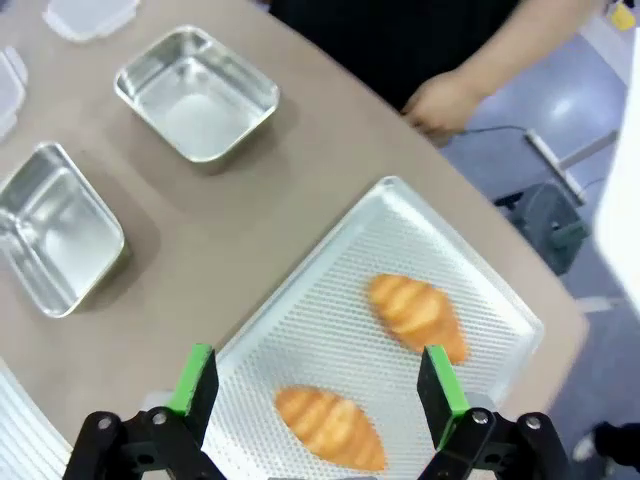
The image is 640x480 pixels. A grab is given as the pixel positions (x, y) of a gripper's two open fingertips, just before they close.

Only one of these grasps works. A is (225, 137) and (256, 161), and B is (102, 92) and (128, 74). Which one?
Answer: A

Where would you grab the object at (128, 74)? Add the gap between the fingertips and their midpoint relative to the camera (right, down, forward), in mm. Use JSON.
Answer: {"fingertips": [[136, 139], [164, 118]], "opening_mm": 41, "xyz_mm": [-199, -138, 375]}

